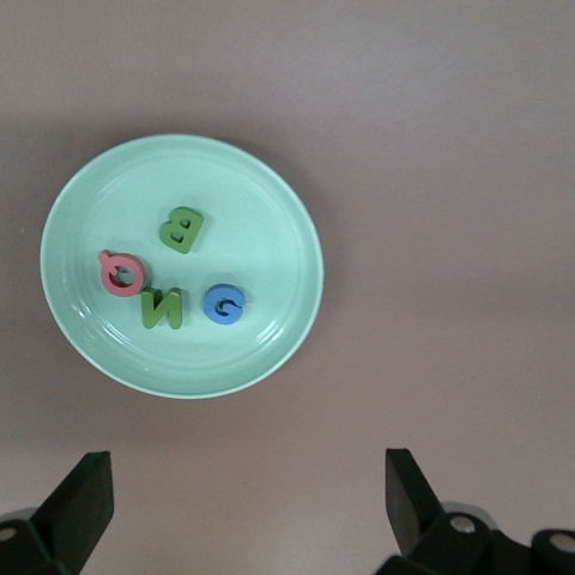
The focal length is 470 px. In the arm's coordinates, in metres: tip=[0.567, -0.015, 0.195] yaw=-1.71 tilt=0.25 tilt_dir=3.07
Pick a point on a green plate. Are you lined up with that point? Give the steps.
Green plate: pixel (256, 244)
Going straight down, the gripper lands at: (257, 274)
Offset right in the image ≈ 0.000 m
Offset up in the image ≈ 0.023 m
Image right, in the arm's axes = (cos(yaw), sin(yaw)) = (cos(-1.71), sin(-1.71)) = (-0.139, -0.990)
Image up, in the arm's axes = (-sin(yaw), cos(yaw)) = (0.990, -0.139)
Move = offset right × image right + offset up × image up = 0.000 × (-0.139, -0.990) + 0.023 × (0.990, -0.139) = (0.023, -0.003) m
Goal = tip + move = (0.567, -0.015) + (0.023, -0.003) = (0.590, -0.018) m
Length of the move = √(0.023² + (-0.003)²) = 0.023 m
Lined up (within 0.02 m)? 0.023 ≥ 0.02, so no
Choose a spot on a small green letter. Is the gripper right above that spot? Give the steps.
Small green letter: pixel (179, 232)
Going straight down, the gripper lands at: (257, 274)
Offset right in the image ≈ -0.056 m
Offset up in the image ≈ 0.034 m
Image right, in the arm's axes = (cos(yaw), sin(yaw)) = (cos(-1.71), sin(-1.71)) = (-0.139, -0.990)
Image up, in the arm's axes = (-sin(yaw), cos(yaw)) = (0.990, -0.139)
Move = offset right × image right + offset up × image up = -0.056 × (-0.139, -0.990) + 0.034 × (0.990, -0.139) = (0.041, 0.051) m
Goal = tip + move = (0.567, -0.015) + (0.041, 0.051) = (0.608, 0.036) m
Length of the move = √(0.041² + 0.051²) = 0.065 m
Lined up (within 0.02 m)? 0.065 ≥ 0.02, so no
